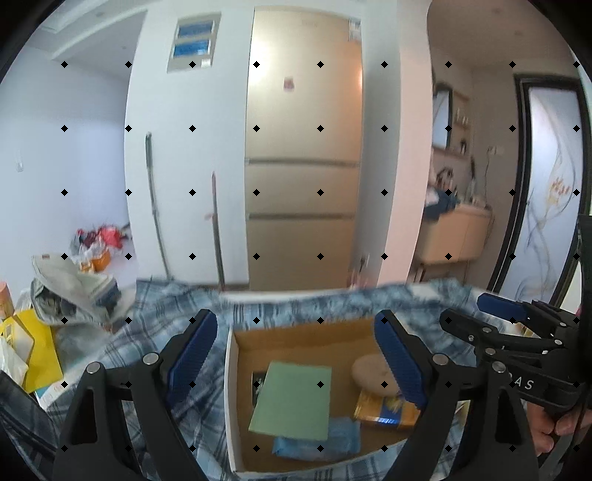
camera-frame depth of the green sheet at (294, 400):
0.187 meters.
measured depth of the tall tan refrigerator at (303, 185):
0.978 meters.
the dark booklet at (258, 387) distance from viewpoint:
0.208 meters.
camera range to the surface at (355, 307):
0.381 meters.
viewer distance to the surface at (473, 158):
1.522 meters.
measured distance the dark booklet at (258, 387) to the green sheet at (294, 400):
0.044 meters.
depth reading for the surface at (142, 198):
1.319 meters.
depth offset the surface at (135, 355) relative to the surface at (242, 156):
-1.137 meters.
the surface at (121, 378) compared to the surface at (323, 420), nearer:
The surface at (121, 378).
